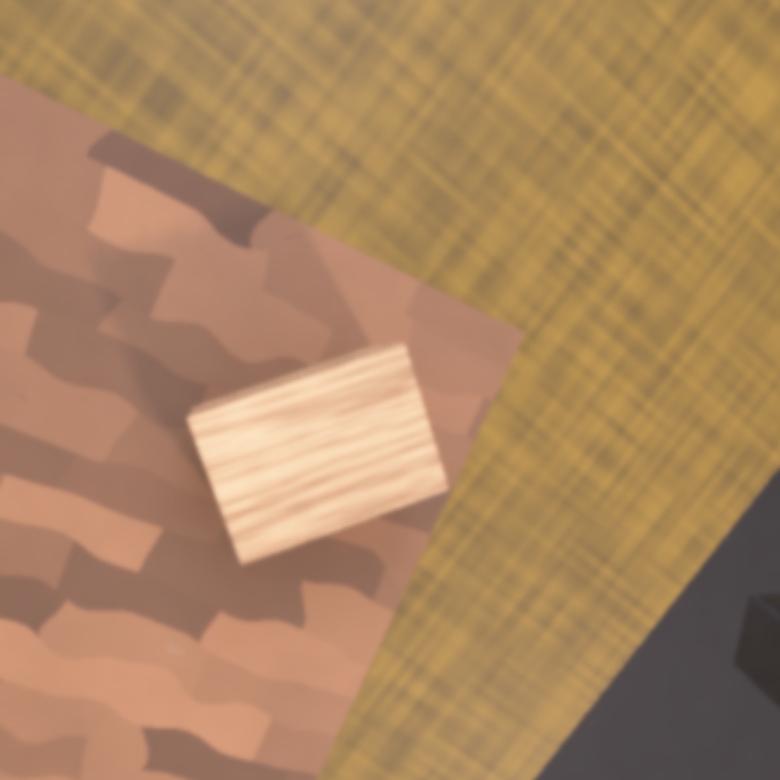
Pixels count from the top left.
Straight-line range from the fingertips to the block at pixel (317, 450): 8 cm.
